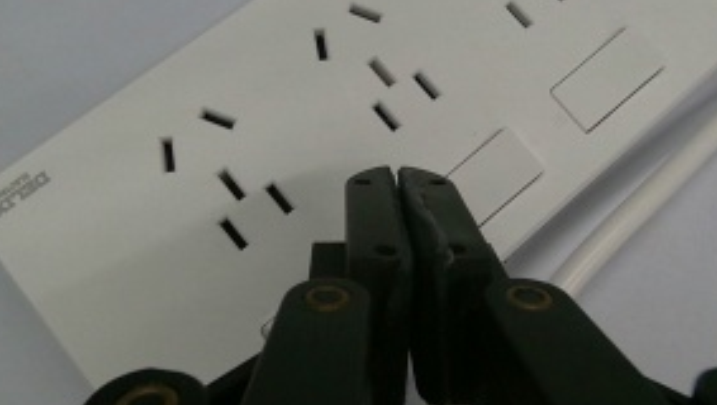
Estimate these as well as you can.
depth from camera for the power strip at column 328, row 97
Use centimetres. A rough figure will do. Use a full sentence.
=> The power strip at column 328, row 97 sits 13 centimetres from the camera.
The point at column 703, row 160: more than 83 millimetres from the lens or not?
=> yes
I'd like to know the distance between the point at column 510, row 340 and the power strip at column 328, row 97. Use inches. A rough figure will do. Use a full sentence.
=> The segment joining the point at column 510, row 340 and the power strip at column 328, row 97 has a length of 3 inches.
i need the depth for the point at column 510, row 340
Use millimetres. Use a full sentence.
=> The distance from the camera to the point at column 510, row 340 is 65 millimetres.
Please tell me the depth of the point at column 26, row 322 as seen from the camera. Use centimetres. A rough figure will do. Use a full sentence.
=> From the lens, the point at column 26, row 322 is about 14 centimetres away.
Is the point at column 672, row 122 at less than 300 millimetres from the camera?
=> yes
